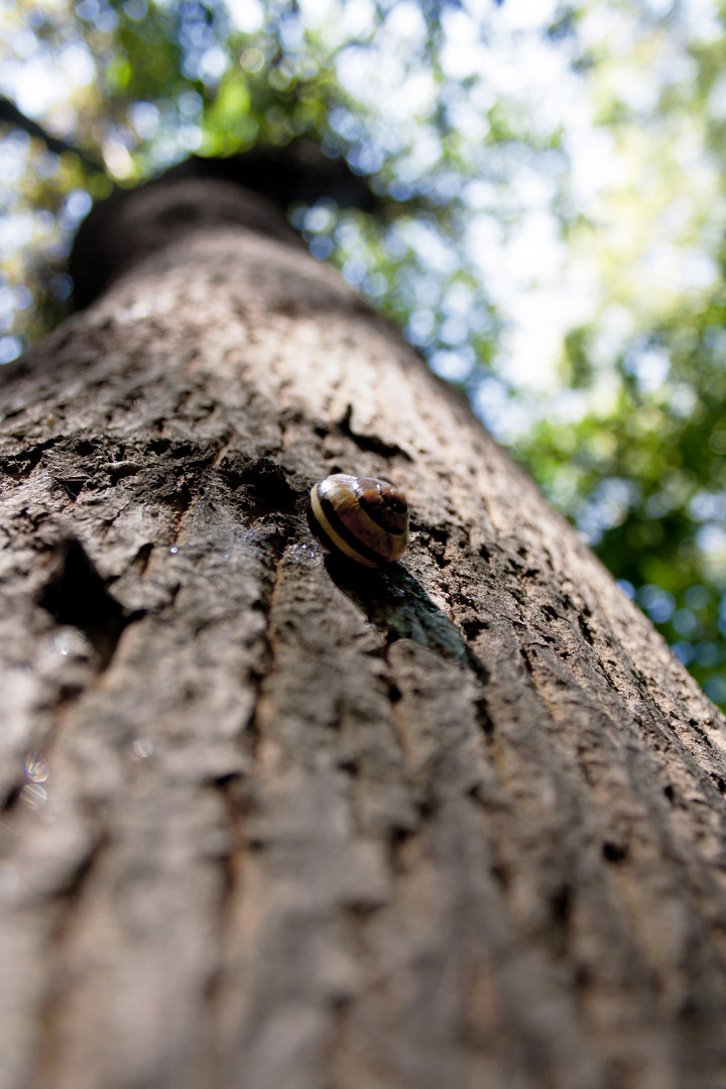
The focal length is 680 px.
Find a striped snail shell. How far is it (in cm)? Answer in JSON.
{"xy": [359, 518], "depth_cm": 11.9}
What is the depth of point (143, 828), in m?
0.08
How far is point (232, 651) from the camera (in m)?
0.10
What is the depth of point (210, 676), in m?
0.10
